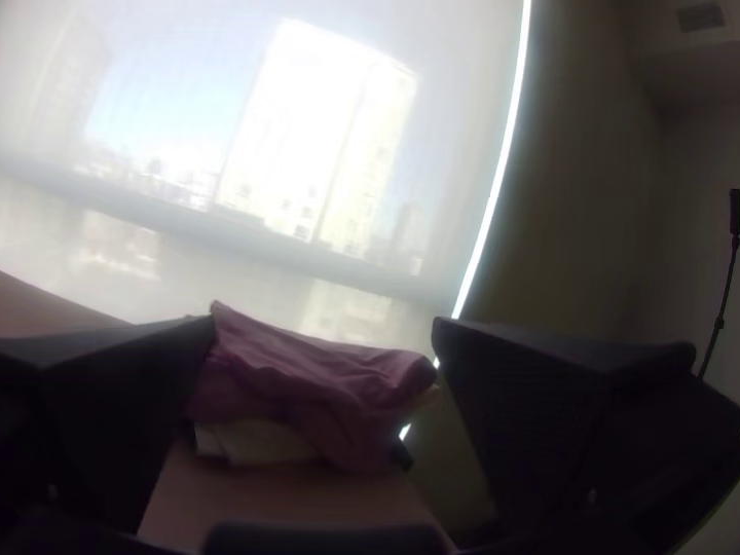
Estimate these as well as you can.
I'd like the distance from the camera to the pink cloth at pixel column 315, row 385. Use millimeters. 339
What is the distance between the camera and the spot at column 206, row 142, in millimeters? 553
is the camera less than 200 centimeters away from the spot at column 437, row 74 Yes
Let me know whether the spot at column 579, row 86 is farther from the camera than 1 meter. No
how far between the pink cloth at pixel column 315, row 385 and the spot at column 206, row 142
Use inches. 18.7
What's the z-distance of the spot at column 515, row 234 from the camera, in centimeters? 78.0
